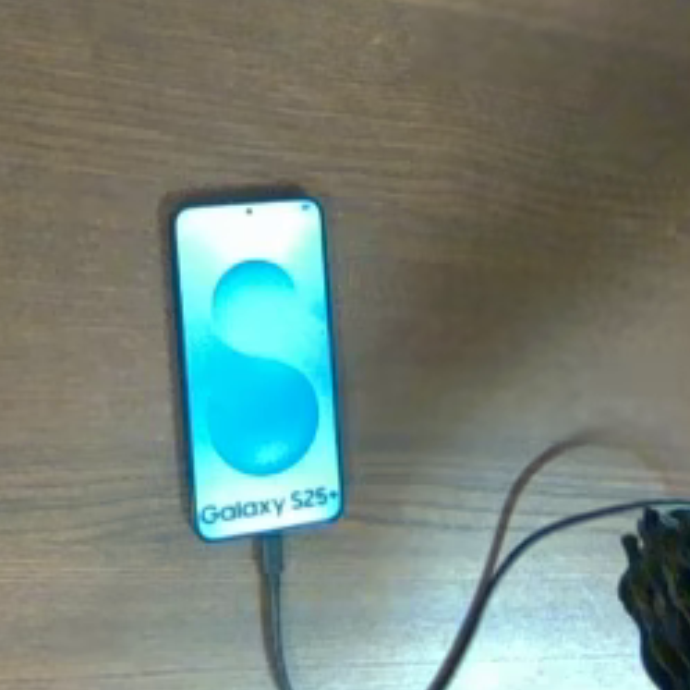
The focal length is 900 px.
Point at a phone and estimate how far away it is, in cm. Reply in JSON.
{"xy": [248, 245], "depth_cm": 42.8}
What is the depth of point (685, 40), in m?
0.52
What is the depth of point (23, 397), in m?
0.41
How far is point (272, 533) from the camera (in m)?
0.44
